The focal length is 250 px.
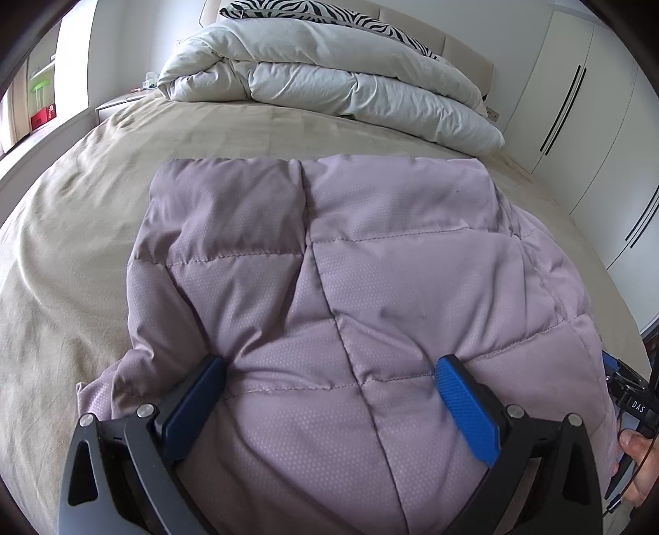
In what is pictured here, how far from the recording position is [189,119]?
32.6 cm

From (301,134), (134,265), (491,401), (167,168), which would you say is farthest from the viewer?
(301,134)

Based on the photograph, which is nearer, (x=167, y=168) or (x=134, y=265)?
(x=134, y=265)

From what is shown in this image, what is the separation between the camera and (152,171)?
21.0cm

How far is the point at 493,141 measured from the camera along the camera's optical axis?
1.793ft

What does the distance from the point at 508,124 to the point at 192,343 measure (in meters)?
2.69

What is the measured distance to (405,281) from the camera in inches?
4.46

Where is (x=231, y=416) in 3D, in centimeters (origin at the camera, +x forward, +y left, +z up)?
(8.9, 4.1, -5.5)

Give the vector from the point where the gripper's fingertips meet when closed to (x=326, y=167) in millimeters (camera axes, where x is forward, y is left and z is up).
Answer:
(19, 2, 110)

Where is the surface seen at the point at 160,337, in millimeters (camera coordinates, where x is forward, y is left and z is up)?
(86, 70, -22)

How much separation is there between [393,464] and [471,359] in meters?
0.06

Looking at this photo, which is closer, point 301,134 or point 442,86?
point 301,134

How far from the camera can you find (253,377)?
0.10 m

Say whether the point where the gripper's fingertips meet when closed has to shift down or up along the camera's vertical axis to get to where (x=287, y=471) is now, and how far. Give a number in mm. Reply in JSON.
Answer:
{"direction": "down", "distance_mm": 34}

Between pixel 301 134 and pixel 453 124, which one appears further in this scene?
pixel 453 124

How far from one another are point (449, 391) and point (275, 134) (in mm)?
393

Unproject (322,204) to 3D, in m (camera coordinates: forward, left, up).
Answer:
(0.134, 0.004, 0.044)

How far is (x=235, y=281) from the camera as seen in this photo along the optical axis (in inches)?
4.14

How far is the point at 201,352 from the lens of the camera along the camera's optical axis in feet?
0.32

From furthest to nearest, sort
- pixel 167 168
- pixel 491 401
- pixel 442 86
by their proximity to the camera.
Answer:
1. pixel 442 86
2. pixel 167 168
3. pixel 491 401

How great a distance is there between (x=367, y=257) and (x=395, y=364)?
0.05 m

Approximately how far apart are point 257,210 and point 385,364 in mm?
93

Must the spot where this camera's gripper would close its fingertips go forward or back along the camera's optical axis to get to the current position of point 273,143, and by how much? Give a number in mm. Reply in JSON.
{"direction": "forward", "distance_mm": 179}

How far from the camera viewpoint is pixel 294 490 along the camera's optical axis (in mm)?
70

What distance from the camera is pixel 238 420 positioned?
8.7cm

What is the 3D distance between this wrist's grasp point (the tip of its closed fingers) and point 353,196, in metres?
0.09

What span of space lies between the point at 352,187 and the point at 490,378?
126 mm
